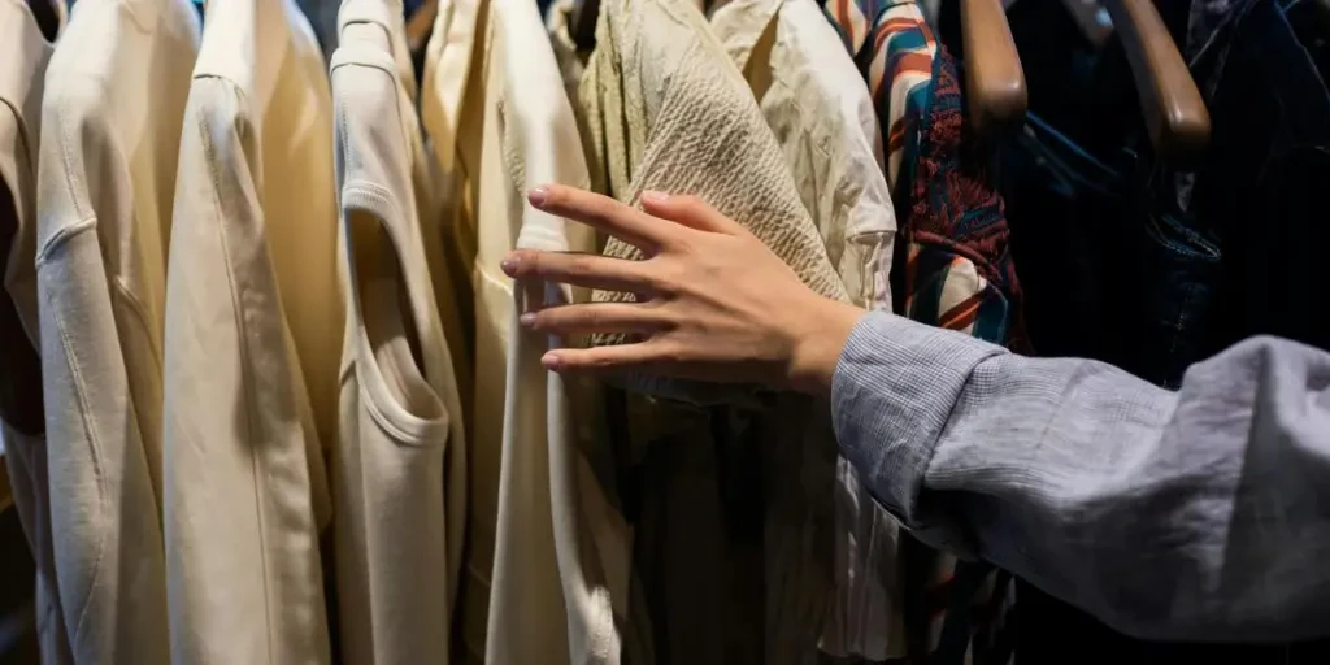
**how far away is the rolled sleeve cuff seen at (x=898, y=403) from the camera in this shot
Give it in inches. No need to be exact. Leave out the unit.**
28

